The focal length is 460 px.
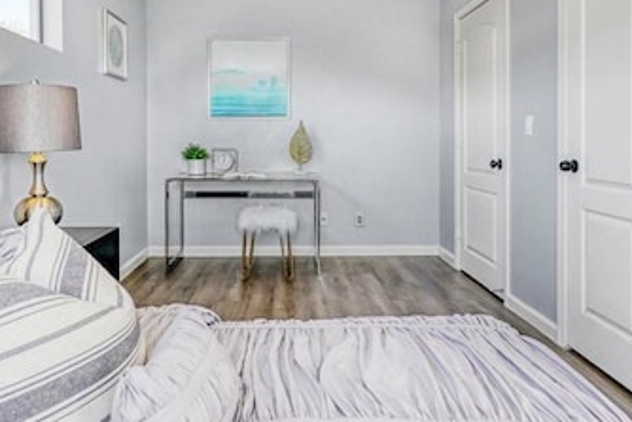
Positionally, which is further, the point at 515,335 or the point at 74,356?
the point at 515,335

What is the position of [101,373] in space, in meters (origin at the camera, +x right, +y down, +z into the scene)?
(-0.35, 0.26, 0.78)

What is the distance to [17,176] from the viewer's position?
2.05 meters

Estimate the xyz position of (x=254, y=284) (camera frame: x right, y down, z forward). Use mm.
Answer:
(-448, 488, 3378)

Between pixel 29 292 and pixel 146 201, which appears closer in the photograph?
pixel 29 292

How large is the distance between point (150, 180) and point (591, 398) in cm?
367

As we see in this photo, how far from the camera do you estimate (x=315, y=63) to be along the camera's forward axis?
13.0 ft

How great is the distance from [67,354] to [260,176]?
118 inches

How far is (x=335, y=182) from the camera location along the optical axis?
414cm

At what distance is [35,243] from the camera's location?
3.06 ft

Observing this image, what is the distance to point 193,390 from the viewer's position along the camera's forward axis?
0.84m

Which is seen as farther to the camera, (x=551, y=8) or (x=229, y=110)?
(x=229, y=110)

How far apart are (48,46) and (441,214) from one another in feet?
10.8

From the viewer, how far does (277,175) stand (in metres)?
3.98

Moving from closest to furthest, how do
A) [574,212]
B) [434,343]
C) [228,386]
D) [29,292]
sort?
[29,292]
[228,386]
[434,343]
[574,212]

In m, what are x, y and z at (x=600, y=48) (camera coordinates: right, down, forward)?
(1.25, -0.73, 2.00)

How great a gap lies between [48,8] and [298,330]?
2159mm

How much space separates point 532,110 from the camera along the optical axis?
2611 millimetres

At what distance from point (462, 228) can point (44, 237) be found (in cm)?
325

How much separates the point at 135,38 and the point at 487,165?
289 cm

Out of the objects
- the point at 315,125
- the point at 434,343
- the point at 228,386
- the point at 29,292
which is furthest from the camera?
the point at 315,125

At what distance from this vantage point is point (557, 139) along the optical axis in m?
2.38

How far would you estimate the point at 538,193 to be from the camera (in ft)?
8.62
